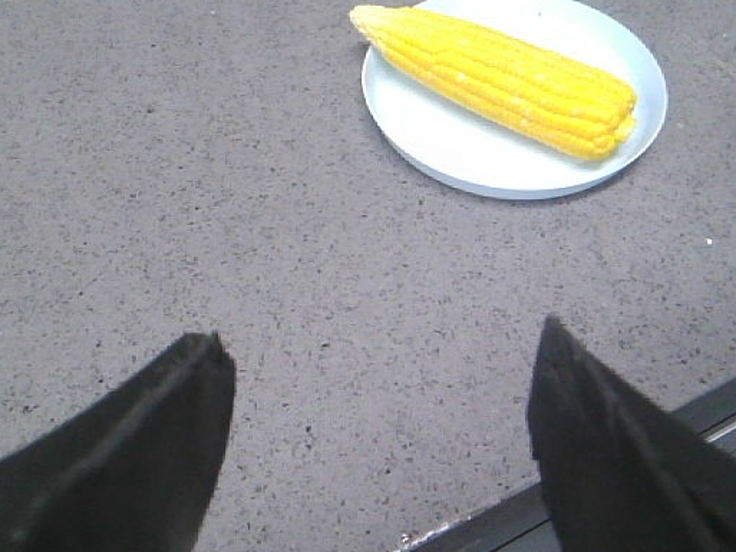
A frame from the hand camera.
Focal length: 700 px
**Question:** Say the corn is blown rightward. Does it drift toward the edge or the middle of the image? Return JSON.
**Answer:** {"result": "the edge"}

**Question:** Would the corn mostly fit inside a crop of the image's left half? Return JSON.
**Answer:** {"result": "no"}

